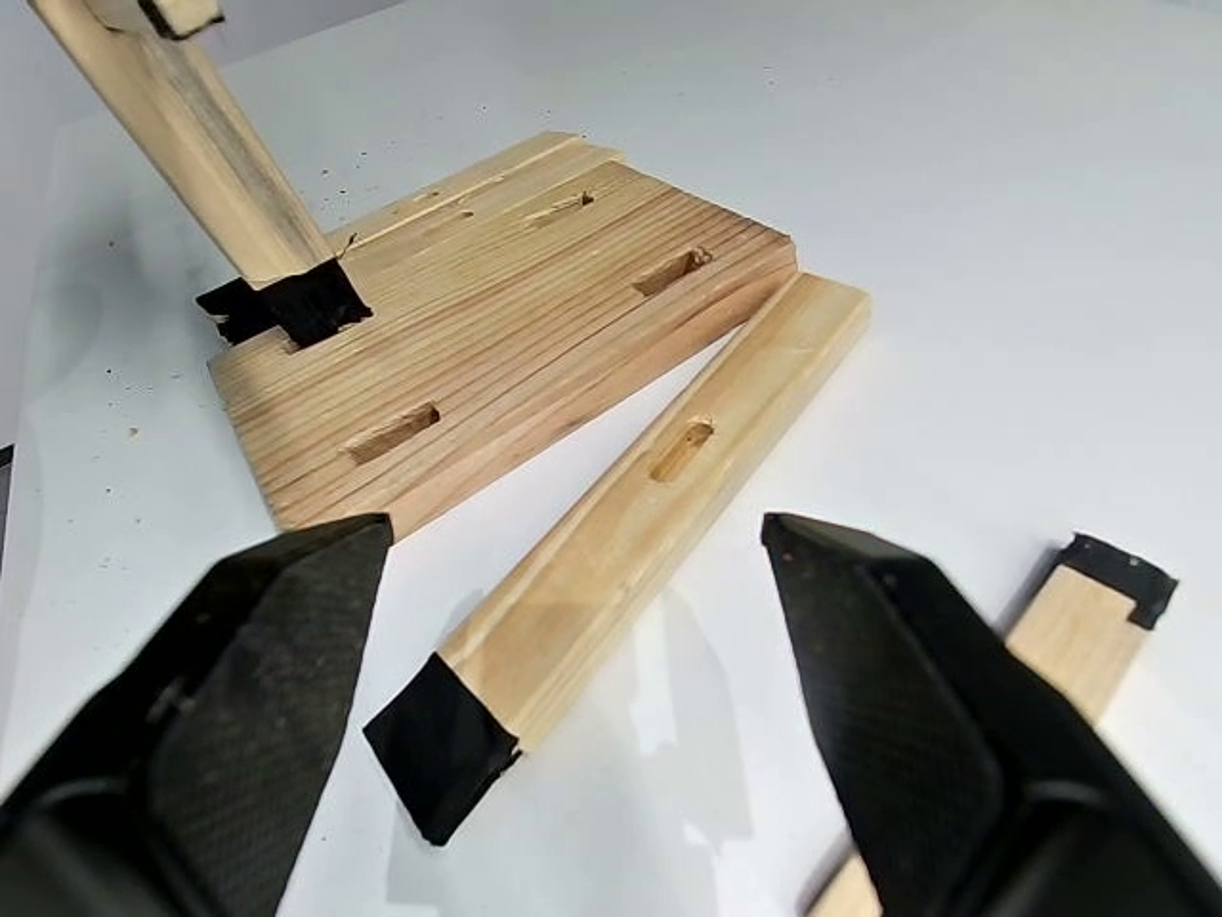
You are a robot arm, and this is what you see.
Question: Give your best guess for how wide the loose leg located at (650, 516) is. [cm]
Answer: About 3.5 cm.

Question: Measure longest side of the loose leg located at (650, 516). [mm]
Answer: Roughly 223 mm at its longest.

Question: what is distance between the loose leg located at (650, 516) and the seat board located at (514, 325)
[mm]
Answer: ~108 mm

